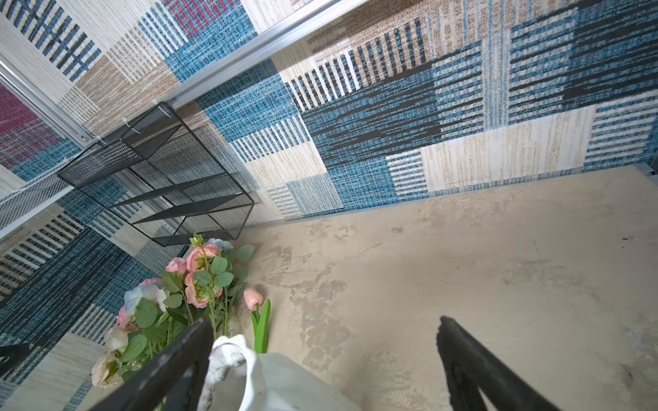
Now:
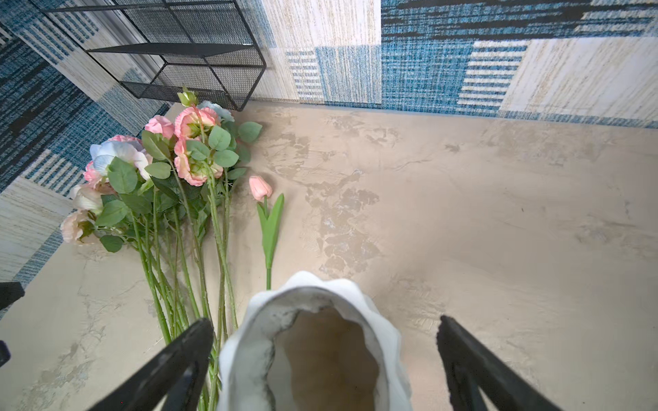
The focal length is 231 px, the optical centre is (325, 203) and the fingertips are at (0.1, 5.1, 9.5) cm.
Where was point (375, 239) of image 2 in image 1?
[346, 323]
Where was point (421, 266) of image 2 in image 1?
[386, 338]
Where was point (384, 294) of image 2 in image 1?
[358, 374]
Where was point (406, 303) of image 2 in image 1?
[377, 379]
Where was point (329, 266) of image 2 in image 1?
[310, 358]
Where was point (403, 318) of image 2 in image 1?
[376, 395]
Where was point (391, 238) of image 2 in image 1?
[359, 318]
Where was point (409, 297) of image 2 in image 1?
[379, 372]
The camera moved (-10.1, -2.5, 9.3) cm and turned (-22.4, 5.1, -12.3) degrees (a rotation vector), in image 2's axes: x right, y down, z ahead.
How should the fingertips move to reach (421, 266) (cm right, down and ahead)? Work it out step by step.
Match in image 1: (386, 338)
Lens distortion: small
With the camera's turn undone = (386, 338) rotated by (22.4, -5.1, 12.3) degrees = (341, 241)
Disparity in x = 341 - 421 = -80 px
Pixels from centre = 341 - 325 = 16 px
Depth = (focal length · move right - pixels from centre · move ahead) / disparity = (231 · (-10.1) - 16 · 9.3) / (-80) = (-2333.1 - 148.8) / (-80) = -2481.9 / (-80) = 31.0 cm
Right of the camera ≈ 12.9 cm
Down from the camera ≈ 7.8 cm
From the fingertips = (right, down, depth) - fingertips = (12.9, 7.8, 31.0) - (0.1, 5.1, 9.5) = (12.8, 2.7, 21.5) cm
Between the fingers? no
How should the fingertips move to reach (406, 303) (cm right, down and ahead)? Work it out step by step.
Match in image 1: (377, 379)
Lens distortion: small
With the camera's turn undone = (377, 379) rotated by (22.4, -5.1, 12.3) degrees = (326, 267)
Disparity in x = 326 - 406 = -80 px
Pixels from centre = 326 - 325 = 1 px
Depth = (focal length · move right - pixels from centre · move ahead) / disparity = (231 · (-10.1) - 1 · 9.3) / (-80) = (-2333.1 - 9.3) / (-80) = -2342.4 / (-80) = 29.3 cm
Right of the camera ≈ 10.2 cm
Down from the camera ≈ 11.8 cm
From the fingertips = (right, down, depth) - fingertips = (10.2, 11.8, 29.3) - (0.1, 5.1, 9.5) = (10.1, 6.7, 19.8) cm
Between the fingers? no
